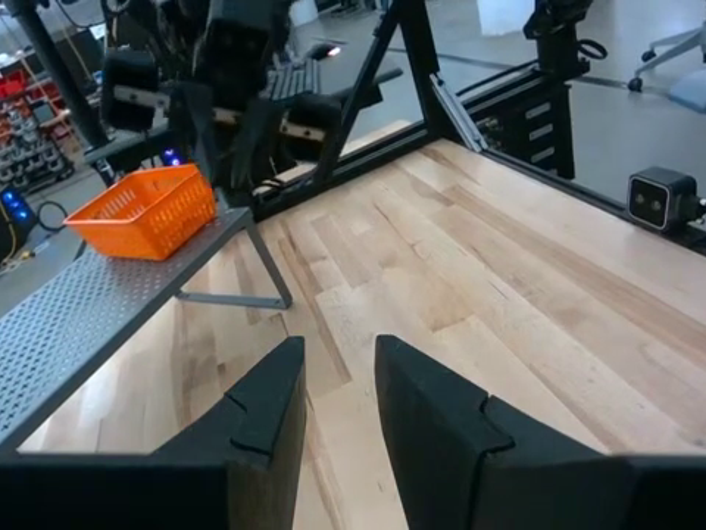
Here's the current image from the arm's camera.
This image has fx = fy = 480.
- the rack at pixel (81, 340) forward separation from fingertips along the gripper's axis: 257 mm
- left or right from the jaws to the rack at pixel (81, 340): left
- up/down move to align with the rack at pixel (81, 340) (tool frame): 136 mm down
